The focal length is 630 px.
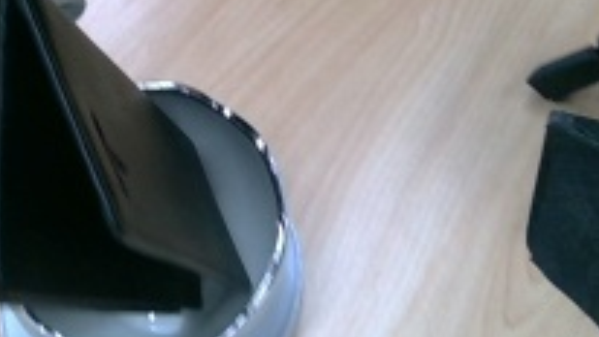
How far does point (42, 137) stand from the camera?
0.173 metres

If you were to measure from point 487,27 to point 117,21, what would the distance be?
26.4 centimetres

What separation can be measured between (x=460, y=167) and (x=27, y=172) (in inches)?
11.03

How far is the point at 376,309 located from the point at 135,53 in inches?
9.52

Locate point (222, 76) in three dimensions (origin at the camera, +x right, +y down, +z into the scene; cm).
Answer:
(-5.3, -6.3, 43.0)

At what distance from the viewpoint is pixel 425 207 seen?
37.6cm

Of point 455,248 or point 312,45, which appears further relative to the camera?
point 312,45

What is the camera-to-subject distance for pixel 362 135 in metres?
0.403

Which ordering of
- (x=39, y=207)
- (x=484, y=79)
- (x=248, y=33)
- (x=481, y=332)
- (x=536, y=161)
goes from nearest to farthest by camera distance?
(x=39, y=207) < (x=481, y=332) < (x=536, y=161) < (x=484, y=79) < (x=248, y=33)

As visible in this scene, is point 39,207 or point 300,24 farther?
point 300,24

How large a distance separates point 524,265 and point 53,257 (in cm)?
26.1

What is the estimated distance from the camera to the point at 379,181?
38.6 centimetres

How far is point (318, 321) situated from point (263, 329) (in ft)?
0.105

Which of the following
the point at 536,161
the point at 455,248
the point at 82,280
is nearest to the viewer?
the point at 82,280

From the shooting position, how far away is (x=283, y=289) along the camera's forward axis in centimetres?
33.7

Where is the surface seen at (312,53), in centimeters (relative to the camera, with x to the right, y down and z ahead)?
(0.8, -8.0, 43.9)

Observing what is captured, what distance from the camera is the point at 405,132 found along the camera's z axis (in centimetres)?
40.3

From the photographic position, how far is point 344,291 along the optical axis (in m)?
0.350

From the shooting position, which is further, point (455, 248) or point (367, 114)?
point (367, 114)

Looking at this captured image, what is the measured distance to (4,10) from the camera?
0.160m

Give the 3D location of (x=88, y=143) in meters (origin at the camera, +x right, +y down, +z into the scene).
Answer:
(-0.057, -0.006, 0.164)

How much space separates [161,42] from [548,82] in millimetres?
253

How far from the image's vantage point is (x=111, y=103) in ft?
0.674
